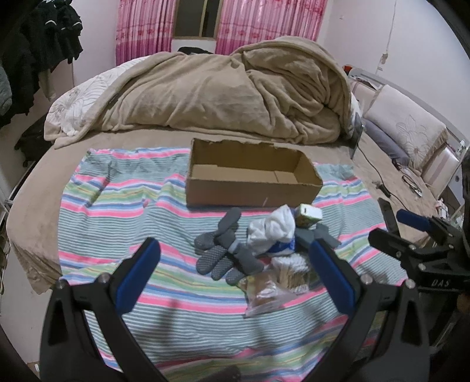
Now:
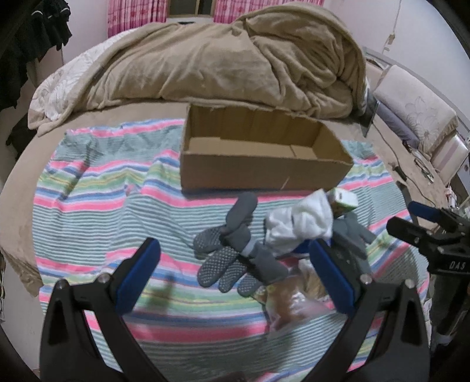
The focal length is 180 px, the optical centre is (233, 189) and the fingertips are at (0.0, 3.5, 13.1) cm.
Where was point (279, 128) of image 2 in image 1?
[265, 158]
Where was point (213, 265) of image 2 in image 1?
[208, 258]
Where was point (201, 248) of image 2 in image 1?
[200, 246]
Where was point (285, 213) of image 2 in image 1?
[260, 222]
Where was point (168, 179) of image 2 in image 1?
[176, 196]
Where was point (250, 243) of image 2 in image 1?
[234, 243]
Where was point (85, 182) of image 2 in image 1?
[108, 195]
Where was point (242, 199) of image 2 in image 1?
[230, 212]
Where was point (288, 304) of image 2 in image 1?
[263, 290]
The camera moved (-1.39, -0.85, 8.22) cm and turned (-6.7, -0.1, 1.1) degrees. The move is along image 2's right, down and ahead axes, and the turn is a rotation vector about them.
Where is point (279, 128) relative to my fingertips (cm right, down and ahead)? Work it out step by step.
Same point in image 1: (265, 158)
Lens distortion: too large to triangulate
Depth by eye ≈ 31.0 cm
Right of the camera ≈ 8.5 cm
Down from the camera ≈ -11.2 cm
From the fingertips = (right, down, depth) - fingertips = (8.5, -11.2, 31.0) - (0.0, 3.5, 13.1) = (8.5, -14.7, 17.9) cm
Between the fingers? no
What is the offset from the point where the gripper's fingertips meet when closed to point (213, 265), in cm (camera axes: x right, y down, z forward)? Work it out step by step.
Same point in image 1: (208, 258)
Lens distortion: small
With the camera's turn undone = (208, 258) rotated by (6.7, 0.1, -1.1) degrees = (210, 235)
Disparity in y = 235 - 265 = -30 px
Pixels from centre = 235 - 189 = 46 px
Depth = (focal length × move down - pixels from centre × move ahead) / disparity = (180 × (-0.85) - 46 × 8.22) / (-30) = (-153 - 378.12) / (-30) = -531.12 / (-30) = 17.7 cm
Right of the camera ≈ -2.1 cm
Down from the camera ≈ 7.9 cm
From the fingertips = (right, down, depth) - fingertips = (-2.1, 7.9, 17.7) - (0.0, 3.5, 13.1) = (-2.1, 4.4, 4.6) cm
Between the fingers? no
